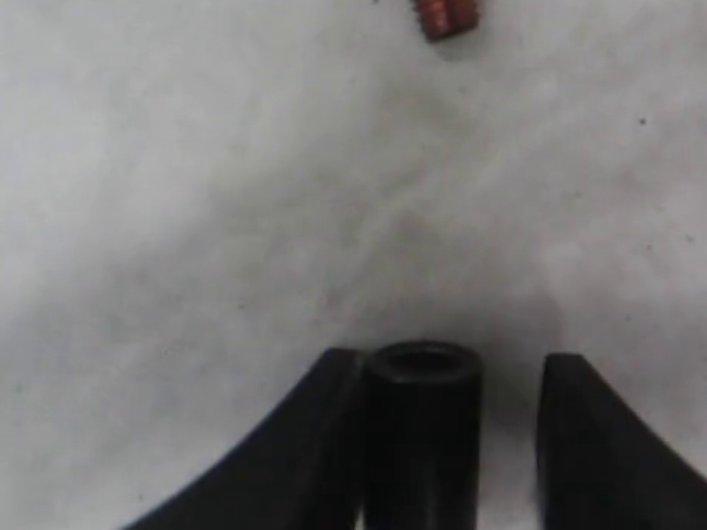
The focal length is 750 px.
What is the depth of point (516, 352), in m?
0.12
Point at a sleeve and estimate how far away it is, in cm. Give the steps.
Location: (420, 466)
Opposite edges: (362, 470), (478, 470)
Span in pixels = 478 − 362 = 116 px
True span ≈ 1.6 cm
Depth = focal length × true span / span in pixels = 750 × 1.6 / 116 = 10.3 cm
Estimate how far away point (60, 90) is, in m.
0.10
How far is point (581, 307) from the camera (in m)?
0.12
